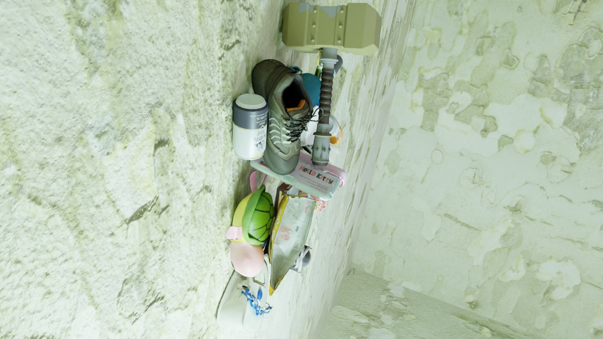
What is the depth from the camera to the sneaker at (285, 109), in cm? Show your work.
Opposite edges: (272, 59), (290, 173)
Real size across the line of sight ~ 22.6 cm
Size in the image = sqrt((290 - 272)**2 + (173 - 59)**2) = 115 px
Focal length ~ 430 px
Distance = focal length * real size / size in the image = 430 * 22.6 / 115 = 84.5 cm
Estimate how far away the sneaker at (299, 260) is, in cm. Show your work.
Opposite edges: (263, 250), (311, 258)
Real size across the line of sight ~ 12.7 cm
Size in the image = sqrt((311 - 263)**2 + (258 - 250)**2) = 49 px
Distance = focal length * real size / size in the image = 430 * 12.7 / 49 = 111.4 cm
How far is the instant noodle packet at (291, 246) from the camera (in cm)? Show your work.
Opposite edges: (292, 195), (271, 294)
Real size across the line of sight ~ 22.6 cm
Size in the image = sqrt((292 - 271)**2 + (294 - 195)**2) = 101 px
Distance = focal length * real size / size in the image = 430 * 22.6 / 101 = 96.2 cm
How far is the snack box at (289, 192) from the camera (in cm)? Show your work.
Opposite edges: (274, 216), (299, 191)
Real size across the line of sight ~ 10.3 cm
Size in the image = sqrt((299 - 274)**2 + (216 - 191)**2) = 35 px
Distance = focal length * real size / size in the image = 430 * 10.3 / 35 = 126.5 cm
